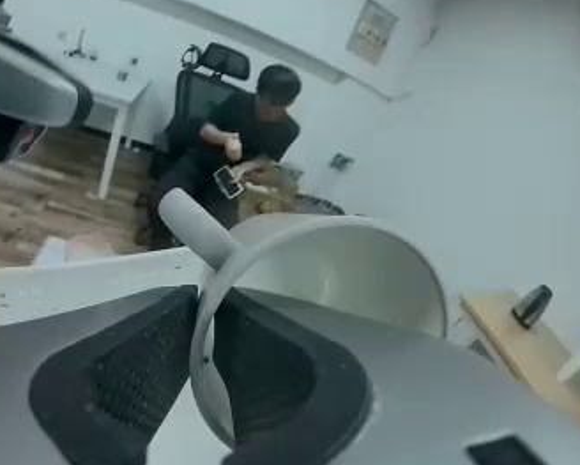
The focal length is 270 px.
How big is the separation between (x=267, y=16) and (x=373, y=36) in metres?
1.121

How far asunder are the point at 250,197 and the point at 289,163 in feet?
1.938

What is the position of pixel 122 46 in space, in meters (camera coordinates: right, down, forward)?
(-1.344, -1.529, 1.569)

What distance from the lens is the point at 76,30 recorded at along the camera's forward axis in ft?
4.129

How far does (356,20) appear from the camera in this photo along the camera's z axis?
6.868ft

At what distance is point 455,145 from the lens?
7.550ft

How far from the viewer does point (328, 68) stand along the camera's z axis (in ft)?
7.648

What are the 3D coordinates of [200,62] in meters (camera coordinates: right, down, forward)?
(-0.545, -1.112, 1.457)

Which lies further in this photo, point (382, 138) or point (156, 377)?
point (382, 138)

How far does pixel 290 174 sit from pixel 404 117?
135.3cm

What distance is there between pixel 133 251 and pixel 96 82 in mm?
1105

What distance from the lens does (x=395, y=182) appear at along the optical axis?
2.776m

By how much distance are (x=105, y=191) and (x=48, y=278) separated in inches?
69.65

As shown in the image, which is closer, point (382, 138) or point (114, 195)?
point (114, 195)

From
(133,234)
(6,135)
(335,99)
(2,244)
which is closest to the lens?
(6,135)

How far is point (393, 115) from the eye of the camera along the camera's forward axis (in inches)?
110.75

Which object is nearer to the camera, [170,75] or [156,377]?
[156,377]

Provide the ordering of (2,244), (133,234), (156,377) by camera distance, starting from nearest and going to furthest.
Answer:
(156,377) → (2,244) → (133,234)

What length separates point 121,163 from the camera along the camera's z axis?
6.396ft

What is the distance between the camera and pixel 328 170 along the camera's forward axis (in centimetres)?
310.5

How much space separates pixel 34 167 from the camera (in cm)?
133.1

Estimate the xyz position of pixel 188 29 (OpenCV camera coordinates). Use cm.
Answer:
(-76.6, -167.8, 168.6)

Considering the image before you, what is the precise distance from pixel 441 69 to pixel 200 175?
2.616 m
